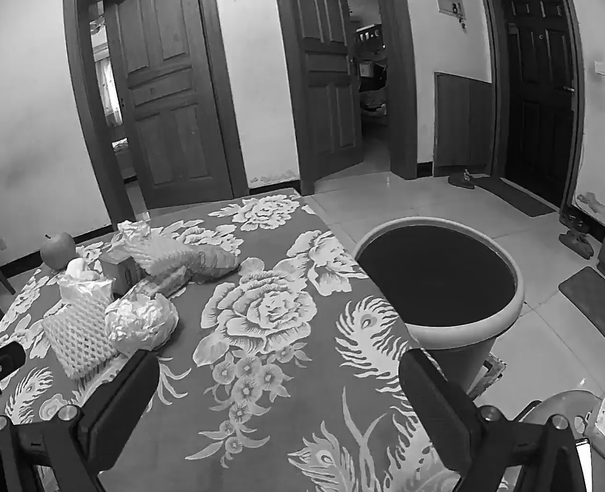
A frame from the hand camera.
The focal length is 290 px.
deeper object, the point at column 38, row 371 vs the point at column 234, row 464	point at column 38, row 371
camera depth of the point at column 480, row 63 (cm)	181.8
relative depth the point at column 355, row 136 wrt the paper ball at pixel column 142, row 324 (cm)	230.2
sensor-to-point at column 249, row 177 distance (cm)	186.2
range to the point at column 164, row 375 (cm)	20.6
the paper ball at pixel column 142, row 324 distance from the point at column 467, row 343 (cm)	29.8
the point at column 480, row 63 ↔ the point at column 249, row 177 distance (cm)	223.8
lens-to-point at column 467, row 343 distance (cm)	23.9
